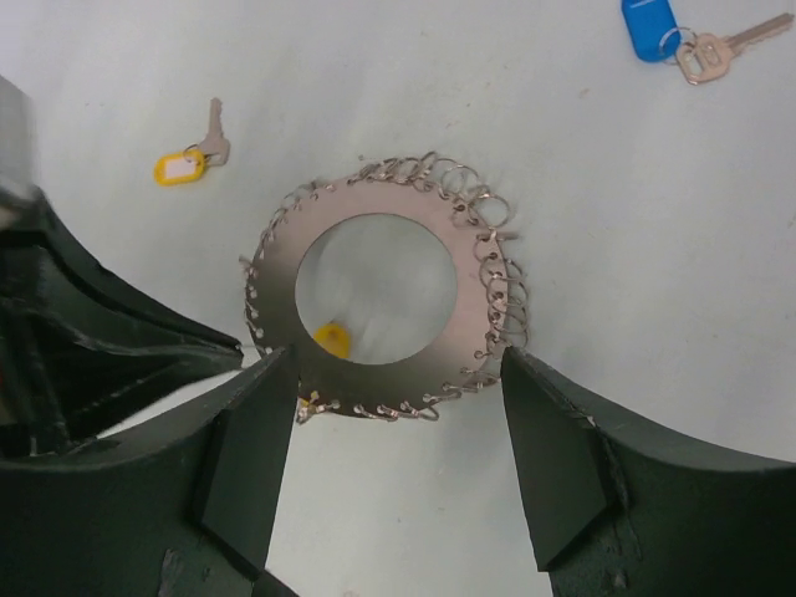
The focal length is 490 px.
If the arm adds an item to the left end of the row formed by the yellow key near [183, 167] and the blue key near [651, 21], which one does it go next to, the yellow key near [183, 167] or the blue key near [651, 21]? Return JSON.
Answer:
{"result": "the yellow key"}
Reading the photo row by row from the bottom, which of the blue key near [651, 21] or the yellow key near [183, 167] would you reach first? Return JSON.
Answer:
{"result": "the yellow key"}
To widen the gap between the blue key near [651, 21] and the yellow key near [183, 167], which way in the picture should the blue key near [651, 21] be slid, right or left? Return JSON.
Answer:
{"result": "right"}
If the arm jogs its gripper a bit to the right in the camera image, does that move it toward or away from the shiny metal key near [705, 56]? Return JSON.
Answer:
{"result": "toward"}
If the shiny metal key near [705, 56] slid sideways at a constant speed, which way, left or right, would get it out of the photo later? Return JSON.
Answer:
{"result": "left"}
